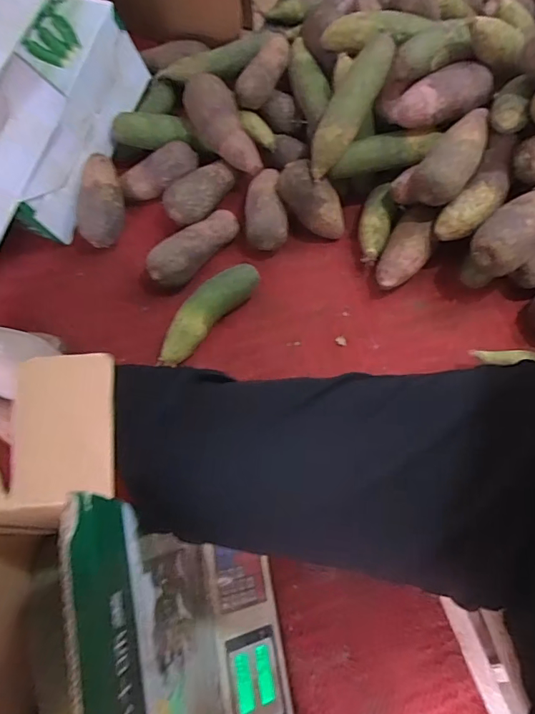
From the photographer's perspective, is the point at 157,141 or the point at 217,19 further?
the point at 217,19

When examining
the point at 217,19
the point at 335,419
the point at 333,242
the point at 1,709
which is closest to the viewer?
the point at 335,419

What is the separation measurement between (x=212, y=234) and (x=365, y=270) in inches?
10.21

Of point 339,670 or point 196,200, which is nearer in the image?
point 339,670

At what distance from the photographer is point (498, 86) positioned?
2.437 ft

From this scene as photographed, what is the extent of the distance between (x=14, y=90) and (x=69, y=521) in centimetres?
59.6

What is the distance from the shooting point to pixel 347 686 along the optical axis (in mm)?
557

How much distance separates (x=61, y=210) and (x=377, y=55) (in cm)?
54.4

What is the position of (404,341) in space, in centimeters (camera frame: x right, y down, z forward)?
(21.2, -2.4, 71.7)

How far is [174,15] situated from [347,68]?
545 millimetres

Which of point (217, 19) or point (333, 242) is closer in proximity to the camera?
point (333, 242)

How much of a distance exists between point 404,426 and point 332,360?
41.1cm

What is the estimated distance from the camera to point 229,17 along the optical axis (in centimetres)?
95.6

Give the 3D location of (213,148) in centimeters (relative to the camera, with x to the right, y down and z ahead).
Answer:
(-9.2, -35.5, 78.7)

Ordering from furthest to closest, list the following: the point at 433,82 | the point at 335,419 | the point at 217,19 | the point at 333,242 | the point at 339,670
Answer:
the point at 217,19 > the point at 333,242 > the point at 433,82 > the point at 339,670 > the point at 335,419

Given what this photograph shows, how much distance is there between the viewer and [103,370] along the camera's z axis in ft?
0.97

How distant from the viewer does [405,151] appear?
72.4cm

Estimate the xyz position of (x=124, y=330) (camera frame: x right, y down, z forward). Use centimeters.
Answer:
(-22.8, -4.1, 73.4)

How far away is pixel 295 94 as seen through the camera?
805 millimetres

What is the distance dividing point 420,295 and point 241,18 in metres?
0.68

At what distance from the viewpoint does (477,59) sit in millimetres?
695

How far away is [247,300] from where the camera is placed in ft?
2.38

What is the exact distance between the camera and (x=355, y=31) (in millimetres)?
737
